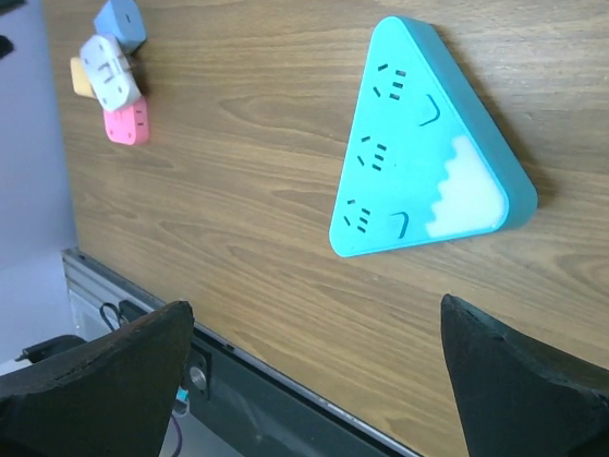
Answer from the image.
Q: The pink plug stays put while the socket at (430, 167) is moved to it. Is that move closer to the camera or farther from the camera?
A: farther
Q: Which way along the image's horizontal axis does the socket need to go to meet the pink plug? Reply with left or right.
A: left
